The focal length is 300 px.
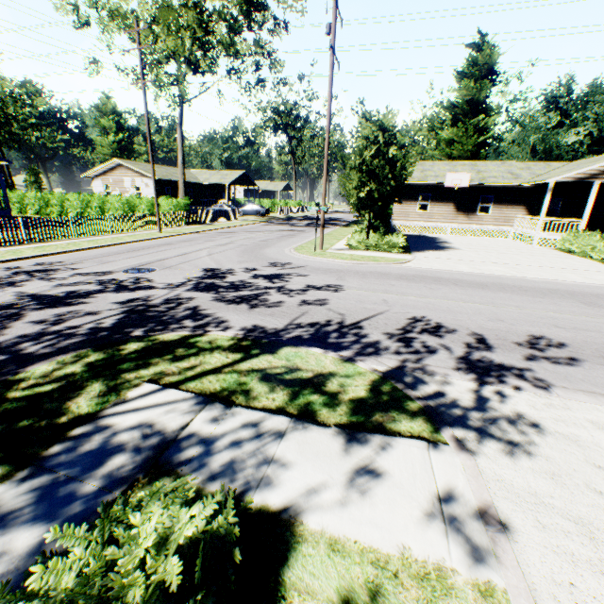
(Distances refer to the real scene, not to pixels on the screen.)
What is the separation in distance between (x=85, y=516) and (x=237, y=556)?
157cm

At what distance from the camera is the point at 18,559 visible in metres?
2.29

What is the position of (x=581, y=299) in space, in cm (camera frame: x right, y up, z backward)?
(903, 8, -975)

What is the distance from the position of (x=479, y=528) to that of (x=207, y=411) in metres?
3.11

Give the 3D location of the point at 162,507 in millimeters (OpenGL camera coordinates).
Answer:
(-952, -1405, -2066)

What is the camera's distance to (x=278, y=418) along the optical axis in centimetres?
385

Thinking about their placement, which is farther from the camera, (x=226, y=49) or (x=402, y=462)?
(x=226, y=49)

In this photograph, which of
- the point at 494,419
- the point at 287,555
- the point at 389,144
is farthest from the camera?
the point at 389,144

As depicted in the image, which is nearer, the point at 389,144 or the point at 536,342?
the point at 536,342

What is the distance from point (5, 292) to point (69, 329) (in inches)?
161

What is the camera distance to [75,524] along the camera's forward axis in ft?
8.36

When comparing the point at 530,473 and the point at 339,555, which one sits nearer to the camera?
the point at 339,555

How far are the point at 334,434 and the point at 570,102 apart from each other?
85.7 m

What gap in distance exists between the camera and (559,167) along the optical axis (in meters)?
26.6

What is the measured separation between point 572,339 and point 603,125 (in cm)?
5200

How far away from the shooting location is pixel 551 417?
414cm

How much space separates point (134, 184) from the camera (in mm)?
40094

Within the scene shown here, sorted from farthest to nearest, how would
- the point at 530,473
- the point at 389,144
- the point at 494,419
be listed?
1. the point at 389,144
2. the point at 494,419
3. the point at 530,473

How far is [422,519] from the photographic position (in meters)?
2.70

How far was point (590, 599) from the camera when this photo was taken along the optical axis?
225cm

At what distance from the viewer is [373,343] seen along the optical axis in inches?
242

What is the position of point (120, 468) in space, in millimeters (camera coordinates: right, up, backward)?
(-1846, -1692, -3068)

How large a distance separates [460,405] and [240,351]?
361 centimetres
